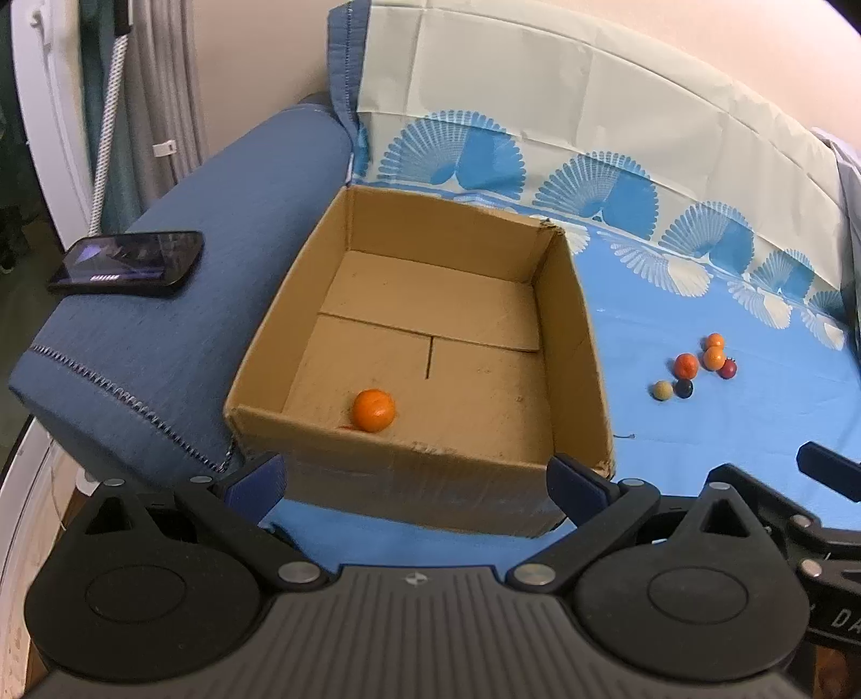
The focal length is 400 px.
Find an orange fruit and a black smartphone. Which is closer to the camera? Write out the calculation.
Orange fruit: at (372, 413), depth ≈ 34.4 cm
Black smartphone: at (129, 263), depth ≈ 26.9 cm
Compare the depths: 26.9 < 34.4
Closer: black smartphone
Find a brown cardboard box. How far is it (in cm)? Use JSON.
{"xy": [450, 307], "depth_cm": 48.7}
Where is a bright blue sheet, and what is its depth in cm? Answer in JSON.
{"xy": [656, 326], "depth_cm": 55.5}
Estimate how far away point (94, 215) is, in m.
0.51
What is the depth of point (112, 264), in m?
0.27
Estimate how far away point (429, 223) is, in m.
0.49
